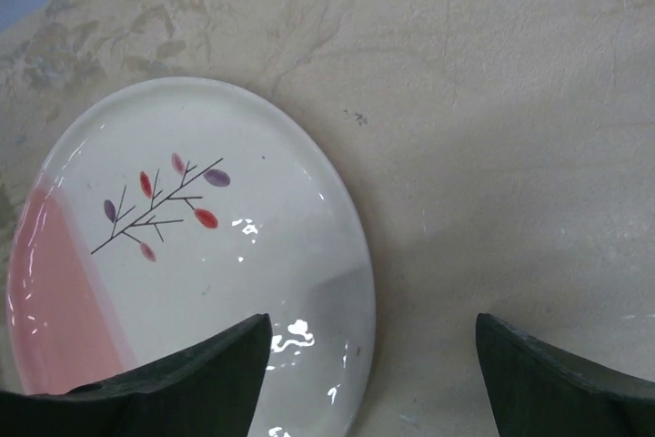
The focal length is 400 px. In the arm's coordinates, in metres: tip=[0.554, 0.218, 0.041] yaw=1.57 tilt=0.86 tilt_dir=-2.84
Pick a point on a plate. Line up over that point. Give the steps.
Plate: pixel (193, 246)
Spot straight below the gripper: (387, 312)
Offset right in the picture ≈ -0.093 m
Offset up in the picture ≈ 0.029 m
Picture right, in the arm's axes = (cos(yaw), sin(yaw)) = (cos(1.57), sin(1.57)) = (0.001, 1.000)
Picture up, in the arm's axes = (-sin(yaw), cos(yaw)) = (-1.000, 0.001)
Move = offset right × picture right + offset up × picture up = -0.093 × (0.001, 1.000) + 0.029 × (-1.000, 0.001) = (-0.029, -0.093) m
Goal = tip + move = (0.554, 0.218) + (-0.029, -0.093) = (0.525, 0.125) m
Length of the move = √((-0.029)² + (-0.093)²) = 0.097 m
Lined up before the move (within 0.02 m)? 0.097 ≥ 0.02, so no
